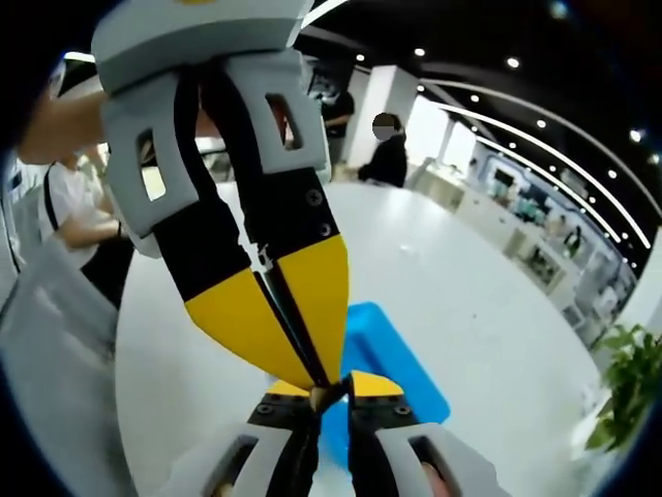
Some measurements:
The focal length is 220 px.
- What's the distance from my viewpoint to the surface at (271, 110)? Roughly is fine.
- The surface at (271, 110) appears at a camera distance of 6 cm.
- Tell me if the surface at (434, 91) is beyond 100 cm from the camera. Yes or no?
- yes
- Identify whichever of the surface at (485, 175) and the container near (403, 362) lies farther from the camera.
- Seen from the camera, of the surface at (485, 175) and the container near (403, 362) the further one is the surface at (485, 175).
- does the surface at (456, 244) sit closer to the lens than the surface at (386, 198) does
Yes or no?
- yes
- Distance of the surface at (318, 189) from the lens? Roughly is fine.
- From where the picture was taken, the surface at (318, 189) is about 7 cm away.
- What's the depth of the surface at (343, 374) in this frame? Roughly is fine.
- Seen from the camera, the surface at (343, 374) lies at a depth of 24 cm.
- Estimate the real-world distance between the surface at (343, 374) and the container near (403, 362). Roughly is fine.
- The 3D distance between the surface at (343, 374) and the container near (403, 362) comes to 7 cm.
